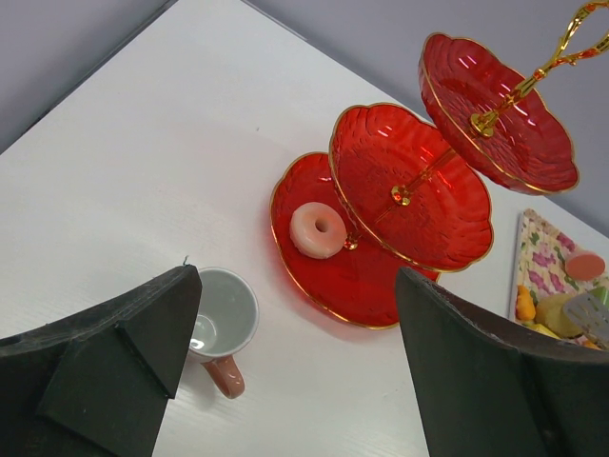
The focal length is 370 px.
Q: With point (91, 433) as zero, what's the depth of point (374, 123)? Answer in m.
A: Roughly 0.300 m farther from the camera.
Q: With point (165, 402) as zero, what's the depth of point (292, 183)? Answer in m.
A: Roughly 0.328 m farther from the camera.
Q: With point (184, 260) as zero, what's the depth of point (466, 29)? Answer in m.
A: Roughly 0.203 m farther from the camera.
